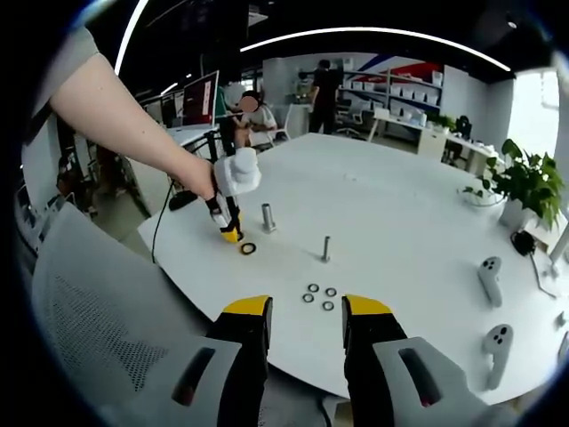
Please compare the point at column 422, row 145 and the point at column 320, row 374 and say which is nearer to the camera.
the point at column 320, row 374
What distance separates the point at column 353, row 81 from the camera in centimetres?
416.0 cm
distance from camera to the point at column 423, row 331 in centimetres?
20.4 cm
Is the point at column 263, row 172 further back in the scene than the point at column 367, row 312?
yes
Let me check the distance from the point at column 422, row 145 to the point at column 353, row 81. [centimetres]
341.0 cm
